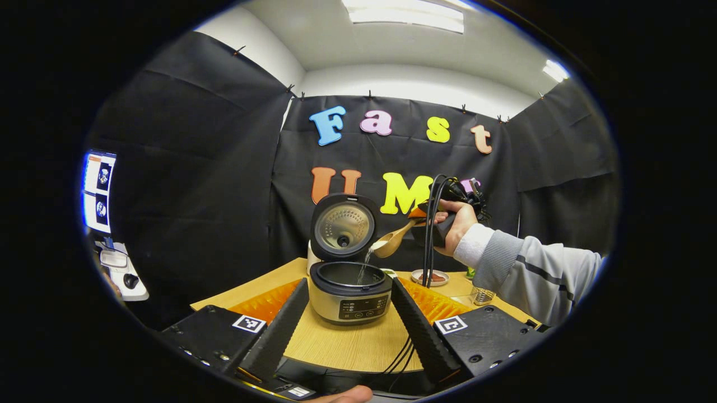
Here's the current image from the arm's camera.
Prompt: Depth to the spot at pixel (218, 142), please. Give it in inches.
Response: 28.5 inches

Prompt: Depth to the spot at pixel (307, 168), please. Give it in inches.
Response: 45.6 inches

Prompt: Depth to the spot at pixel (335, 148), please. Give it in inches.
Response: 46.3 inches

Prompt: Depth to the spot at pixel (292, 170), please. Give it in inches.
Response: 45.2 inches

